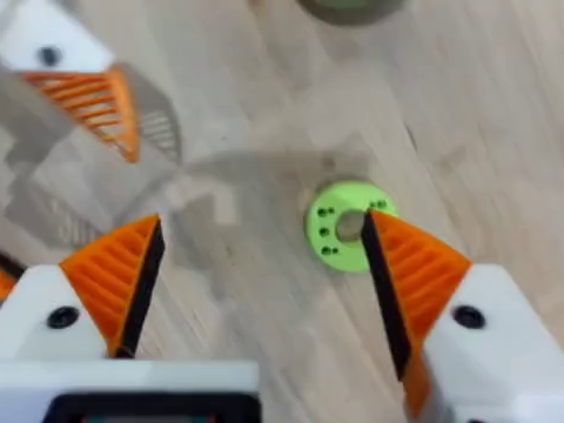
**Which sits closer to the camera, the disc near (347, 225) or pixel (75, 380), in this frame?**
pixel (75, 380)

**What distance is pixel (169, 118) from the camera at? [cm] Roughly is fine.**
~40 cm

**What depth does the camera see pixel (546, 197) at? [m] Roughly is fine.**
~0.46 m

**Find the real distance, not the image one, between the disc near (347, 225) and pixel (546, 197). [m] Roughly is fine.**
~0.21 m

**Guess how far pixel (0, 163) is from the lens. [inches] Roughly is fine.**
~15 in

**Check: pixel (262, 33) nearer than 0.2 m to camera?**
no

